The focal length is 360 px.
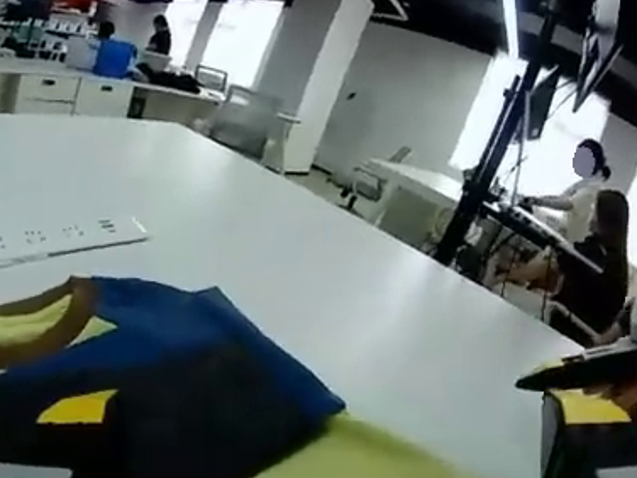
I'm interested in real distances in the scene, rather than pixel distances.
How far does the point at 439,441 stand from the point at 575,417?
17.8cm

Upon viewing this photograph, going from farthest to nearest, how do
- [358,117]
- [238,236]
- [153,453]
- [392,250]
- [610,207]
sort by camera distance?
[358,117] > [610,207] > [392,250] > [238,236] > [153,453]

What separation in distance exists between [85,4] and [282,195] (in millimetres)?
7324

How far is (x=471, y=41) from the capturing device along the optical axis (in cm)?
410.3

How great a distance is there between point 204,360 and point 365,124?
5114 mm

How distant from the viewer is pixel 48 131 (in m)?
0.520

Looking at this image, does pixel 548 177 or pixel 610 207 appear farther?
pixel 548 177

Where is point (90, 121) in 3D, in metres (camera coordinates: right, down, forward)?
(-0.528, -0.274, 0.673)

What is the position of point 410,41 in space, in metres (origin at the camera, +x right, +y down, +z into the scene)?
(1.315, -2.878, 4.514)

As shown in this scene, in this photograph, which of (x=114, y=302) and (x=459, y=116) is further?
(x=459, y=116)

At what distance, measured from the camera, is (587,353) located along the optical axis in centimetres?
25.3

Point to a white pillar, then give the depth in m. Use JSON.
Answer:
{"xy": [322, 87], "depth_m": 4.222}

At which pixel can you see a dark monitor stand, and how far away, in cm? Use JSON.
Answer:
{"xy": [500, 138], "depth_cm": 76.7}

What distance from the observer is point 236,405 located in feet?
0.608

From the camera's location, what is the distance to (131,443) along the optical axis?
0.139 meters

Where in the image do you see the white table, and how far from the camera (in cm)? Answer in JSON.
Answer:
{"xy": [314, 273], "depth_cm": 40.6}

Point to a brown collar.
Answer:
(9, 327)

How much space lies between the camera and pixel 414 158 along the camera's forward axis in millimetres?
4700

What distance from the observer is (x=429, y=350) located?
336 millimetres

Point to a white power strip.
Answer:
(9,248)

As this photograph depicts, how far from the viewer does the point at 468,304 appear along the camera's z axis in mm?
491

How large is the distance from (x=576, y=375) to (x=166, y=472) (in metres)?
0.321
